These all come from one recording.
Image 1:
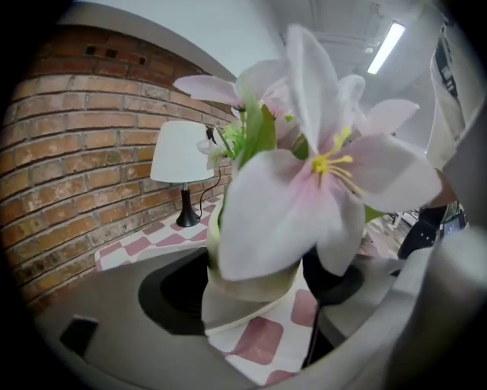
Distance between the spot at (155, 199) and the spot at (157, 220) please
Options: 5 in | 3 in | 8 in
3 in
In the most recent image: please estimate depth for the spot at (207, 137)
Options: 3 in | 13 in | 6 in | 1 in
13 in
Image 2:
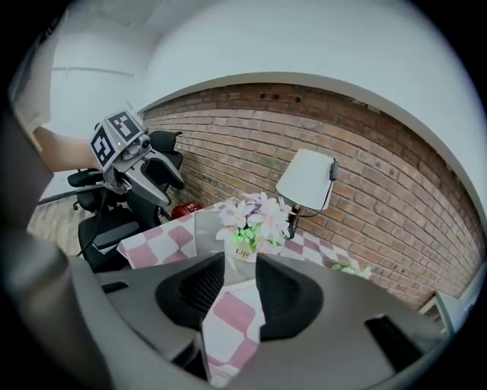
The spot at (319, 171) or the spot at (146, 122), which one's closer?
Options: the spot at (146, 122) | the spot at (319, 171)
the spot at (319, 171)
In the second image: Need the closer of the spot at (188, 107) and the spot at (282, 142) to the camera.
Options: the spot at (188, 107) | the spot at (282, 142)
the spot at (282, 142)
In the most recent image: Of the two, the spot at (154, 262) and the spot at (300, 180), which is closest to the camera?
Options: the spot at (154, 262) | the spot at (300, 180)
the spot at (154, 262)
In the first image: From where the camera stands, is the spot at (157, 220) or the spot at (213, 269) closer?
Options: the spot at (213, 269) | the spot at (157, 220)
the spot at (213, 269)
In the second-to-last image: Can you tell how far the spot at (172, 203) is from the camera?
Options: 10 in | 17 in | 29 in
17 in
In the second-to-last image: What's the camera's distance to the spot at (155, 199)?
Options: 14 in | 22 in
14 in
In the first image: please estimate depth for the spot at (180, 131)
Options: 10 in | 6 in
10 in
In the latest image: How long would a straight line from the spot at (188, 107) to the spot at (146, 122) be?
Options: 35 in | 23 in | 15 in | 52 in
52 in
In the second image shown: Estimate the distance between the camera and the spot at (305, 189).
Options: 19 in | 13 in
13 in
